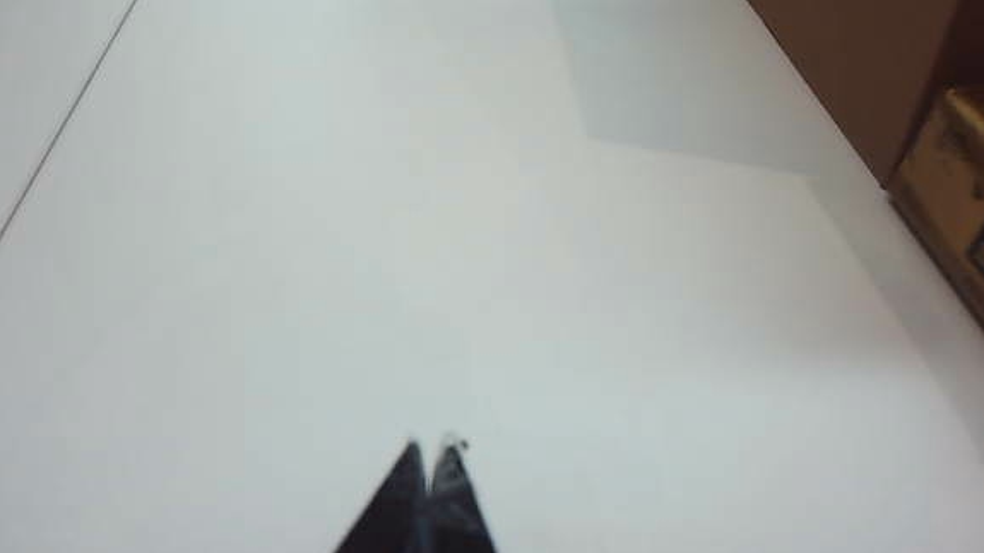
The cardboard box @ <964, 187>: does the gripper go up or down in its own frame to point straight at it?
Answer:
down
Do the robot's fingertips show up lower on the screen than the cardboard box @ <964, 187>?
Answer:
yes
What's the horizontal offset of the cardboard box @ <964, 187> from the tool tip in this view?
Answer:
173 mm right
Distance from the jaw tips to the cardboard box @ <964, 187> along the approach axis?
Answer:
180 mm
